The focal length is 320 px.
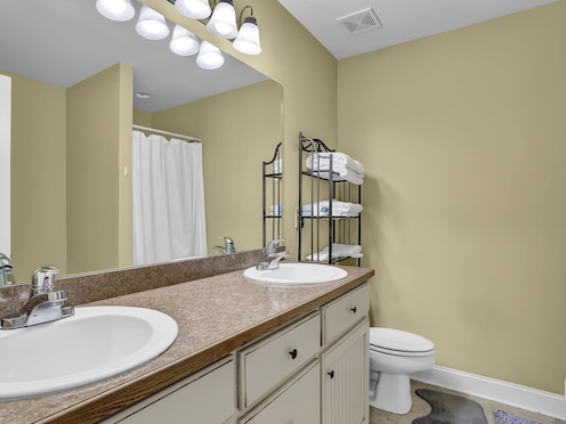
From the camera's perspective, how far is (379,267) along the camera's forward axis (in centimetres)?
243

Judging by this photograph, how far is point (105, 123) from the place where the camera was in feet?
3.50

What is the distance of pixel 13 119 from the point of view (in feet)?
2.74

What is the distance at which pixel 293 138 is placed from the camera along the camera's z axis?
6.67 feet

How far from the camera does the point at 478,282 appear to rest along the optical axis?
211 centimetres

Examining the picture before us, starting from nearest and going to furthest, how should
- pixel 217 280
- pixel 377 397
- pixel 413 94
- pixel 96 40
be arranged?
1. pixel 96 40
2. pixel 217 280
3. pixel 377 397
4. pixel 413 94

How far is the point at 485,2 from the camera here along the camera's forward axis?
76.0 inches

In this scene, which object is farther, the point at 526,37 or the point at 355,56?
the point at 355,56

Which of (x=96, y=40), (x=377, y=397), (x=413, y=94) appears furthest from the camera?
(x=413, y=94)

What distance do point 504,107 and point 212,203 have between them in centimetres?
190

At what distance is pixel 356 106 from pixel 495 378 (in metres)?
2.08

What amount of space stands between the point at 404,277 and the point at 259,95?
1.61m

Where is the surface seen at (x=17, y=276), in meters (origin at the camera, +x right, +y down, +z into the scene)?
(-0.73, 0.18, 0.84)

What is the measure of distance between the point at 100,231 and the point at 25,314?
1.24 ft

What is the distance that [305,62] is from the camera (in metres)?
2.18

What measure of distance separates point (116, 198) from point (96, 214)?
9 cm

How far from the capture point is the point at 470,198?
213 cm

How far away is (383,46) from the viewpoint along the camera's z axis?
240 centimetres

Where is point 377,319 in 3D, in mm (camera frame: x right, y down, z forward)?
(706, 816, 2428)

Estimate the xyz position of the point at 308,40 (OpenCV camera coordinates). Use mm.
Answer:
(175, -1195, 2230)

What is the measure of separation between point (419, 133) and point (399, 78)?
0.45m

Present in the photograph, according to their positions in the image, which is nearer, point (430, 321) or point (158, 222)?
point (158, 222)

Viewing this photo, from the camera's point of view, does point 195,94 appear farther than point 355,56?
No
